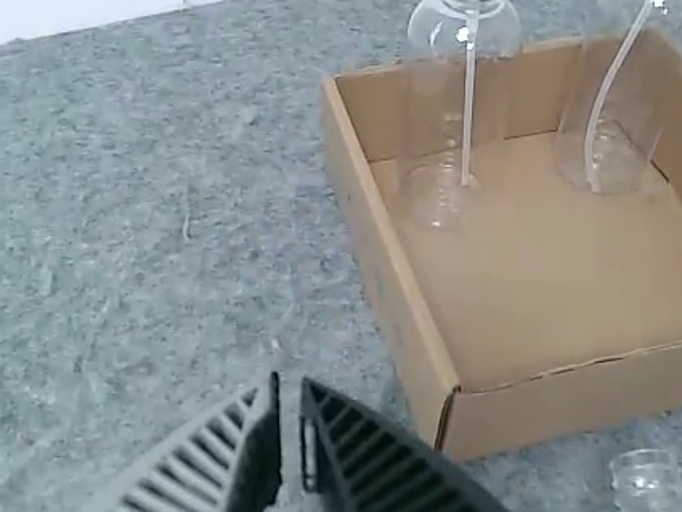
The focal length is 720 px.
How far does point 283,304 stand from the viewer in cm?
29.7

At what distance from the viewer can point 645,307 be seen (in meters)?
0.290

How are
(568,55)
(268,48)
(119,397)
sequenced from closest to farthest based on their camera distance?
(119,397), (568,55), (268,48)

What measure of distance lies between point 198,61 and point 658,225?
0.844 ft

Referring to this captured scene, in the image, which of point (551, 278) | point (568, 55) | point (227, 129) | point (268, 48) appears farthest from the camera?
point (268, 48)

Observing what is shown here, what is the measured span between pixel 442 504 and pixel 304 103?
31.4 cm

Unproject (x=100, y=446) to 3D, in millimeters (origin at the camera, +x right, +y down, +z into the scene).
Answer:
(-85, 68, 258)

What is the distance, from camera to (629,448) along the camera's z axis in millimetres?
252

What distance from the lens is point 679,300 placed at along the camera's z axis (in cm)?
29.2

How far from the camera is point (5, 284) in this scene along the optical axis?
30.9cm

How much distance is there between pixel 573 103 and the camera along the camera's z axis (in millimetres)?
322

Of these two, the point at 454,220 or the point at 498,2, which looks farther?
the point at 454,220

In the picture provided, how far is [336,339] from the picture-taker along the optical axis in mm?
285

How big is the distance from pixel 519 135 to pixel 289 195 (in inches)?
4.65

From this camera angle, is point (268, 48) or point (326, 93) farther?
point (268, 48)

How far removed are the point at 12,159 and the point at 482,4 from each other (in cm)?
24.1

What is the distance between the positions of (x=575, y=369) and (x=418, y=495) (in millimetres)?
131

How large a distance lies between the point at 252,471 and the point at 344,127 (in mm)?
201

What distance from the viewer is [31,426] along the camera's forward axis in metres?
0.265

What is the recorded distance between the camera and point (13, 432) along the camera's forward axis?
263 millimetres

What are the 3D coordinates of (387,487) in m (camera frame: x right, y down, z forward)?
(0.006, 0.032, 0.099)

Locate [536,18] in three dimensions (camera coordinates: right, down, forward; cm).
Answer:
(11.7, -14.2, 43.6)
